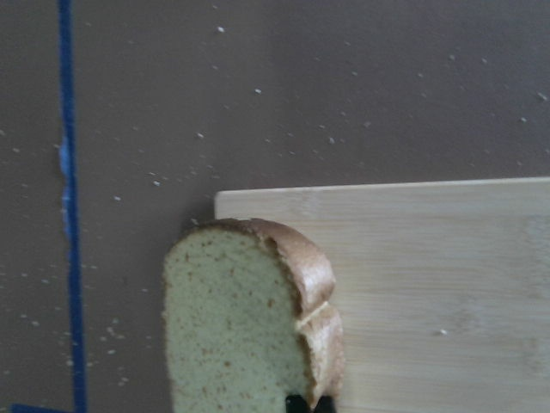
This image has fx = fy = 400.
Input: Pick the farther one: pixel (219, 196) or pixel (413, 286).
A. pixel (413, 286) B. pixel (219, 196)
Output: B.
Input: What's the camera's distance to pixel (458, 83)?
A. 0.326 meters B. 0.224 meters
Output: B.
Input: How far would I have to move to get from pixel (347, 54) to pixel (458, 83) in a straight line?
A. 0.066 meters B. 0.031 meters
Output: A.
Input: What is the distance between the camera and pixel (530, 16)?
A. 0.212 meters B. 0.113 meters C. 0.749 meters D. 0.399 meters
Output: A.
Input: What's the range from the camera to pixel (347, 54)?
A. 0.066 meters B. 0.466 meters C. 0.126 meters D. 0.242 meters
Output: D.
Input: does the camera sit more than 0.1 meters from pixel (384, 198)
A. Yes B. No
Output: A.
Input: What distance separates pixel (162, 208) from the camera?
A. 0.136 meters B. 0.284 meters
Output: B.
